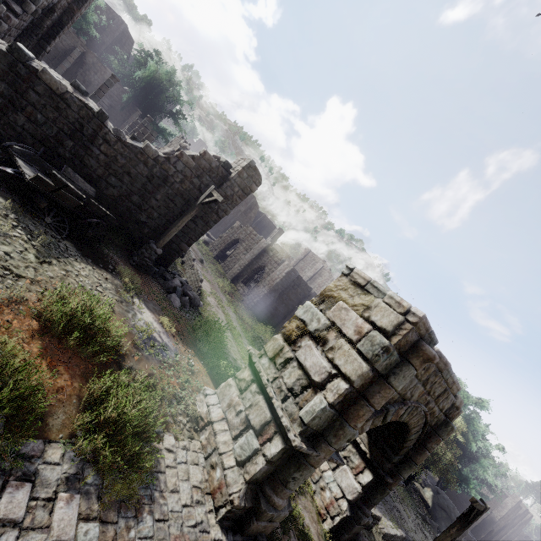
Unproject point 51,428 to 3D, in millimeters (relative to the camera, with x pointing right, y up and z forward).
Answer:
(-3570, -2579, 4402)

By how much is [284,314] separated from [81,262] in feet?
71.5

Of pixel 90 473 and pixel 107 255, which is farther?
pixel 107 255

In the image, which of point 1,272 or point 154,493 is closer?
point 154,493

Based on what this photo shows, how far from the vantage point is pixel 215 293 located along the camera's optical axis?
1911 cm

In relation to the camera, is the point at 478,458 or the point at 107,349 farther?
the point at 478,458

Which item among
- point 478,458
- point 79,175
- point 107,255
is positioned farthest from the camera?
point 478,458

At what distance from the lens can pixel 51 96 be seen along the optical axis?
9.25 metres

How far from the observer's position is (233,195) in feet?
44.8

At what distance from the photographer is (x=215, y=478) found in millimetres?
6121

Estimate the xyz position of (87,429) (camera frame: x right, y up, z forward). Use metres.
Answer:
(-3.15, -2.75, 4.66)

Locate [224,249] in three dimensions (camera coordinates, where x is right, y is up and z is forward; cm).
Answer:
(-566, 255, 3325)

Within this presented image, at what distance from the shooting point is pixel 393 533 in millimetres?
14023

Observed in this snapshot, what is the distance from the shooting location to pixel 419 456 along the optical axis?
9.34 metres

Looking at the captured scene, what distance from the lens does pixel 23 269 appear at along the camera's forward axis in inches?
233

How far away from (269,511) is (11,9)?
18361mm

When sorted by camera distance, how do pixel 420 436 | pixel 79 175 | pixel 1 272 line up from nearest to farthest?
pixel 1 272 < pixel 420 436 < pixel 79 175

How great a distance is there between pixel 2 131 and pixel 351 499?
17.2m

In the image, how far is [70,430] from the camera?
15.0 ft

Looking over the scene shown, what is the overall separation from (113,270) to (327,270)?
138ft

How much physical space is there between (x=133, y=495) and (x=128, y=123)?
34148 millimetres

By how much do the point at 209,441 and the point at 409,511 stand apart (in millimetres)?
26746

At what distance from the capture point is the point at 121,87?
32.1m
